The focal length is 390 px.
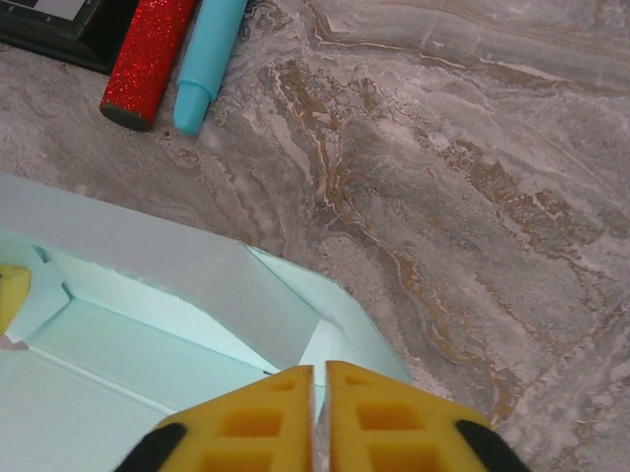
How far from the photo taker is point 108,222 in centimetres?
15.8

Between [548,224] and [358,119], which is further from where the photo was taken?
[358,119]

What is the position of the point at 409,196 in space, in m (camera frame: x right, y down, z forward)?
(0.069, -0.030, 0.287)

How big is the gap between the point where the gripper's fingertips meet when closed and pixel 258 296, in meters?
0.06

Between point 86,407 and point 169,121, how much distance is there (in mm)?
224

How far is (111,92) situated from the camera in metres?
0.29

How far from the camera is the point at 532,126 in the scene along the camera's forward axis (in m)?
0.29

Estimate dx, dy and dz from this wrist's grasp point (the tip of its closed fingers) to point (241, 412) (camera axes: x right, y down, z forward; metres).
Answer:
(-0.015, -0.003, -0.022)

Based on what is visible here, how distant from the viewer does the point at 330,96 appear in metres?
0.31

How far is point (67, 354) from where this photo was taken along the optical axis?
0.23 meters

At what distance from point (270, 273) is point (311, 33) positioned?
0.848 ft

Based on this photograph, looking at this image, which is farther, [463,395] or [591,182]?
[591,182]

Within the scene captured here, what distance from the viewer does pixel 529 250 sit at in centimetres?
26.7

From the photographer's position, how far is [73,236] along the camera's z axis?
5.83 inches

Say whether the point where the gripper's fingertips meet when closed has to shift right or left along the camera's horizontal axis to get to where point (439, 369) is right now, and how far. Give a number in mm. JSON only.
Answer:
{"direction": "right", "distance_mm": 81}

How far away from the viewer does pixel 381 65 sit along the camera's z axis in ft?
1.04

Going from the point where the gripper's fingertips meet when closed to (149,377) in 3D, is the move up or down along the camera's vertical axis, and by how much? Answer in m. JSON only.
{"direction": "down", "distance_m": 0.047}

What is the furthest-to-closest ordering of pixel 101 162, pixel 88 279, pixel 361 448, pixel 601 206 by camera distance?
pixel 101 162
pixel 601 206
pixel 88 279
pixel 361 448

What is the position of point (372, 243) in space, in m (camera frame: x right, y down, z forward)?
(0.041, 0.005, 0.281)

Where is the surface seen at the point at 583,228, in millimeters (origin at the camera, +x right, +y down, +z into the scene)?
(187, -5, 267)

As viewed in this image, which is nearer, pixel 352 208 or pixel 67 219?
pixel 67 219

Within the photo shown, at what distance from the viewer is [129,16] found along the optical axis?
0.34 m

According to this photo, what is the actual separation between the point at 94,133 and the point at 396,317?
0.29 meters

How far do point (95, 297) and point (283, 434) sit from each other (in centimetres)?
22.8

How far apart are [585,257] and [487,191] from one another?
78 mm

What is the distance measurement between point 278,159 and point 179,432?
0.856 feet

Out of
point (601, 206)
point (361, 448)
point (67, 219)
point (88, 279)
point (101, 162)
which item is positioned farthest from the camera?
point (101, 162)
